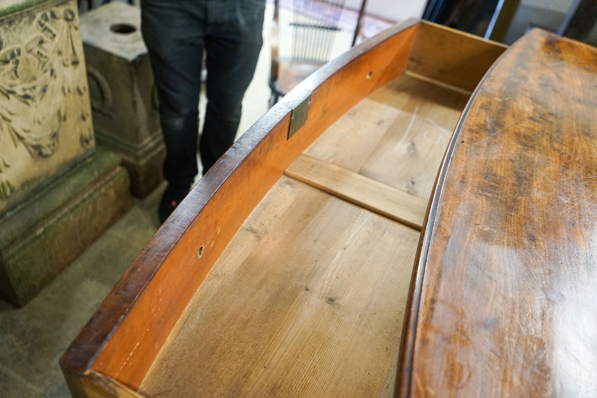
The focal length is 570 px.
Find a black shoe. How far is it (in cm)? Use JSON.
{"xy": [171, 200], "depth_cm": 199.6}
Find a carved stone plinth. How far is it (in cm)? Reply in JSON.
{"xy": [123, 93], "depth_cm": 192.8}
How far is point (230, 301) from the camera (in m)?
1.184
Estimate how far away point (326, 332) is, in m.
1.167
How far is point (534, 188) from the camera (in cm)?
122.3
